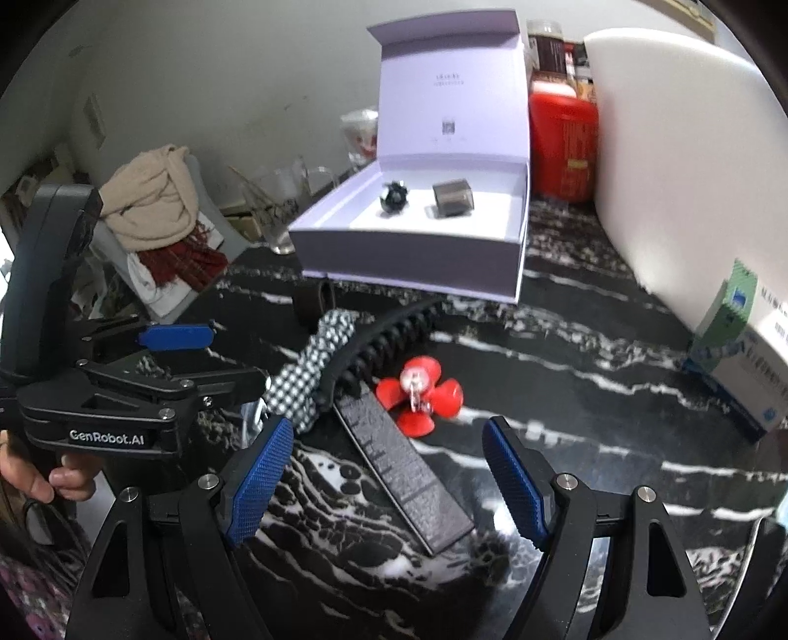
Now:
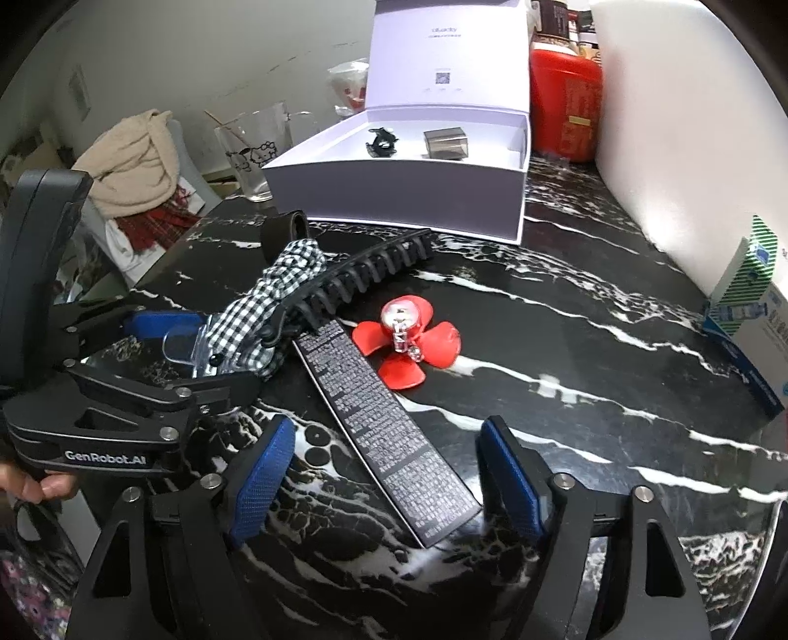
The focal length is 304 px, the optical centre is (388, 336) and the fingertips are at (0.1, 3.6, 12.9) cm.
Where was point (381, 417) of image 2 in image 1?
[401, 459]
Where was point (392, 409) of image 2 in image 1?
[409, 452]
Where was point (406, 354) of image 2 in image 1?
[420, 409]
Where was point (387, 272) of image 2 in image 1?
[409, 339]
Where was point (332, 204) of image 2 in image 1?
[353, 266]
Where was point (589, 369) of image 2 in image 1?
[572, 414]
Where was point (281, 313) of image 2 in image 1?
[331, 383]
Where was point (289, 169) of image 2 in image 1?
[313, 233]
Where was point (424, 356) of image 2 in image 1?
[434, 408]
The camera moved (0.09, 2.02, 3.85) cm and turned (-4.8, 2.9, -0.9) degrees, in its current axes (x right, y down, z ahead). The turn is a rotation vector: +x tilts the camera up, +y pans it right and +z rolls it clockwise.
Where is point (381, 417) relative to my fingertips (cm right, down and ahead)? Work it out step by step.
In image 1: (401, 459)
Lens distortion: too large to triangulate
Estimated depth ≈ 11.7 cm
Right of the camera = (x - centre x) · depth / focal length = (381 - 388) · 11.7 / 304 = -0.3 cm
Down from the camera = (y - centre y) · depth / focal length = (417 - 336) · 11.7 / 304 = 3.1 cm
Offset = (right, down, depth) - fingertips = (-0.3, 3.1, 11.7) - (0.1, 3.6, 12.9) = (-0.4, -0.5, -1.2) cm
Would closing now pinch that exact spot? yes
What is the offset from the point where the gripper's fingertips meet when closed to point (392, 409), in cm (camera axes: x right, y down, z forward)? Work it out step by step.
In image 1: (409, 452)
Lens distortion: too large to triangulate
Estimated depth ≈ 11.9 cm
Right of the camera = (x - centre x) · depth / focal length = (392 - 388) · 11.9 / 304 = 0.2 cm
Down from the camera = (y - centre y) · depth / focal length = (409 - 336) · 11.9 / 304 = 2.9 cm
Offset = (right, down, depth) - fingertips = (0.2, 2.9, 11.9) - (0.1, 3.6, 12.9) = (0.1, -0.7, -1.0) cm
Would closing now pinch that exact spot? yes
